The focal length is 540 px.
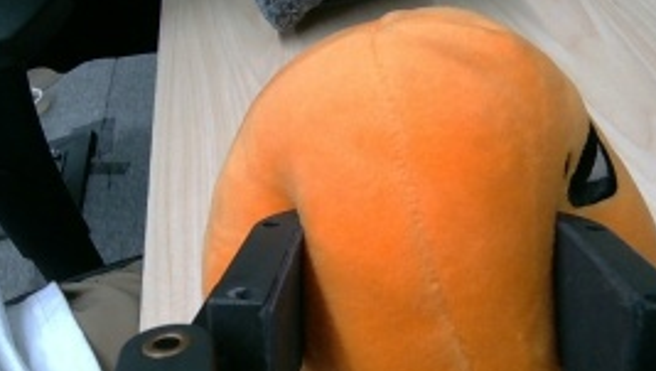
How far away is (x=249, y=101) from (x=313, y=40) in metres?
0.06

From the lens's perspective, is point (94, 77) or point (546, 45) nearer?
point (546, 45)

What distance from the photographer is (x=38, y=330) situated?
33.4cm

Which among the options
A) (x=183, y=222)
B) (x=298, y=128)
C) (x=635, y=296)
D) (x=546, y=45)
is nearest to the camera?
(x=635, y=296)

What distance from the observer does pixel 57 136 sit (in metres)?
1.54

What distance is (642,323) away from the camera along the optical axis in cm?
6.3

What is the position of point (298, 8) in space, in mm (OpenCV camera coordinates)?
(-17, -105, 325)

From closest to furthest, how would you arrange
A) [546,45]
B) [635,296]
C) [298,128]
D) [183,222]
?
[635,296], [298,128], [183,222], [546,45]

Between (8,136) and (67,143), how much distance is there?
44.92 inches

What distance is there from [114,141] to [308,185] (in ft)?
4.88

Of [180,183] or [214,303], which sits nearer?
[214,303]

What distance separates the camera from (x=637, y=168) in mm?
225

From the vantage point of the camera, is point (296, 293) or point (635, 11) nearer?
point (296, 293)

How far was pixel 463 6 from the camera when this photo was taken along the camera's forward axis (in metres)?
0.33

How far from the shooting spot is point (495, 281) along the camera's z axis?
0.251 feet

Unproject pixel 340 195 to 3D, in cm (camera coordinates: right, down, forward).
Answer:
(0.2, 0.2, 8.1)

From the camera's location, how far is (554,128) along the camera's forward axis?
8.5 cm

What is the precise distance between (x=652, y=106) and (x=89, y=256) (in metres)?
0.50

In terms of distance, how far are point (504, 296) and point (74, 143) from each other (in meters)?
1.55

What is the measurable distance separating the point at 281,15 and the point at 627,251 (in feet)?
0.93

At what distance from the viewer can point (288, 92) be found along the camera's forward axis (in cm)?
9.1

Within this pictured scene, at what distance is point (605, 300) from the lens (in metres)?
0.07

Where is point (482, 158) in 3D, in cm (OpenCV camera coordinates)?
(2.3, -0.4, 7.7)
